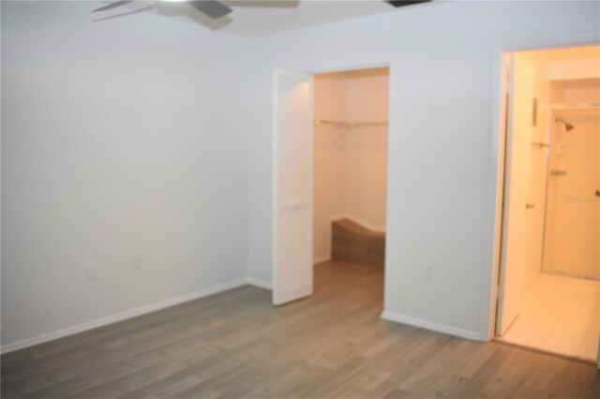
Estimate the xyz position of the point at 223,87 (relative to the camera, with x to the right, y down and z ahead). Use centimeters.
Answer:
(-73, -107, 464)

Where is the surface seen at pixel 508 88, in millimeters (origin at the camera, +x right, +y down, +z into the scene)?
(1468, -782, 3418)

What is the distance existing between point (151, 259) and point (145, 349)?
956mm

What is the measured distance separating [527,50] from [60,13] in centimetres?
322

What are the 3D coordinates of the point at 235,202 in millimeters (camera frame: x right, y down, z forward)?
(-643, 33, 4863)

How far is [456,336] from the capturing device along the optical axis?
143 inches

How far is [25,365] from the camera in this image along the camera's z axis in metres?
3.10

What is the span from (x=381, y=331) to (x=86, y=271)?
230 centimetres

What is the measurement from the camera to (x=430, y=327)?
3.78 m

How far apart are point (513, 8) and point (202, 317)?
326cm

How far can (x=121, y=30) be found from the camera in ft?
12.4

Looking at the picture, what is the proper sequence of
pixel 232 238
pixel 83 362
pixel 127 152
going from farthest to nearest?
pixel 232 238
pixel 127 152
pixel 83 362

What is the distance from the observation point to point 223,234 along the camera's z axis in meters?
4.77

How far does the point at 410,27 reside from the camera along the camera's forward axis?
372cm

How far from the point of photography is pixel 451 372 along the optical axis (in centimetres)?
306

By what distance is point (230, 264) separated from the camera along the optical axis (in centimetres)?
486

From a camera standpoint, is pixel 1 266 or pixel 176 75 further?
pixel 176 75

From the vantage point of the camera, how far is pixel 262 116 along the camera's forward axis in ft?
15.7

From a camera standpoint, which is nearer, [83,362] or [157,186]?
[83,362]

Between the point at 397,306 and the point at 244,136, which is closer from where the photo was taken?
the point at 397,306

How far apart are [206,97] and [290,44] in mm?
919

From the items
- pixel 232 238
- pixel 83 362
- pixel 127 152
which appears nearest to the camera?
pixel 83 362

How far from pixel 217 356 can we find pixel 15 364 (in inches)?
50.1
